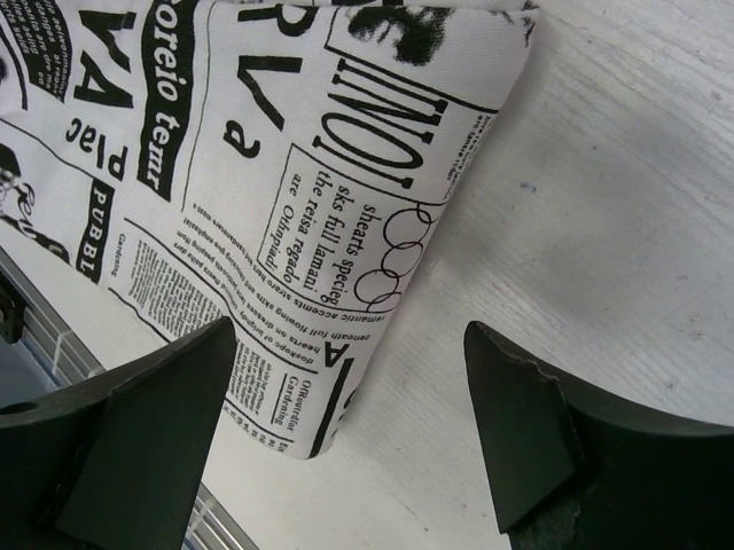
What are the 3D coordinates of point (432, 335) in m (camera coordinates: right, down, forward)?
(0.032, 0.026, 0.222)

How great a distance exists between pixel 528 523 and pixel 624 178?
130 millimetres

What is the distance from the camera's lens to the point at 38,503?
2.51 inches

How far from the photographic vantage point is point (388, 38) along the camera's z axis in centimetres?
15.5

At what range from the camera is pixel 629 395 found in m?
0.183

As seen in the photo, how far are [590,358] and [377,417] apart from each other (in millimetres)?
119

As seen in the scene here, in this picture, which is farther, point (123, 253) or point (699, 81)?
point (123, 253)

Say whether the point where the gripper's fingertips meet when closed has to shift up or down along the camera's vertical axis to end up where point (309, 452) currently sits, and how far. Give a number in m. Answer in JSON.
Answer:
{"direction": "down", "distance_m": 0.075}

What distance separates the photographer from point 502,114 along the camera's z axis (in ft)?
0.587

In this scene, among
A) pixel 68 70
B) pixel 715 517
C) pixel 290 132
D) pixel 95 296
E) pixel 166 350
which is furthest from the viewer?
pixel 95 296

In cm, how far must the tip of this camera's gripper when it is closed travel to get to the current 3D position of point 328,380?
7.5

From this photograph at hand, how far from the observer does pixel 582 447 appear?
2.70 inches

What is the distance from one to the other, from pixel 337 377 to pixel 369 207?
0.088 metres

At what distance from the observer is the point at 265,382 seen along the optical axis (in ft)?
0.729

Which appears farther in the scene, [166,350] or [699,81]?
[699,81]

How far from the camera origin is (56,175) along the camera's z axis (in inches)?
11.12

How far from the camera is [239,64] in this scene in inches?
7.70

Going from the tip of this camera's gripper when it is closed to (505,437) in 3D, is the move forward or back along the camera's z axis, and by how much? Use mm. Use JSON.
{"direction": "back", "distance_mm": 44}

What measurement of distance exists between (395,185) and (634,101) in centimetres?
8.9

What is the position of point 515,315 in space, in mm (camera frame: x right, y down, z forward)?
(66, 15, 199)

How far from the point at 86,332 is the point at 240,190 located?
0.280 meters

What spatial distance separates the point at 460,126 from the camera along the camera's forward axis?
0.523 feet

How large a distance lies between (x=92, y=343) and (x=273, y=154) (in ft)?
1.012

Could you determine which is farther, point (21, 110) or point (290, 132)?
point (21, 110)

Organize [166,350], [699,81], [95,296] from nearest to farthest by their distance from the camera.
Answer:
[166,350] → [699,81] → [95,296]

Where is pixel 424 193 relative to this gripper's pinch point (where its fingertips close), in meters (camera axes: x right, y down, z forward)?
(0.028, -0.050, 0.021)

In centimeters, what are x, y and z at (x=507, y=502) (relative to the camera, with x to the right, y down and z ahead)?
(3.3, 5.2, 10.5)
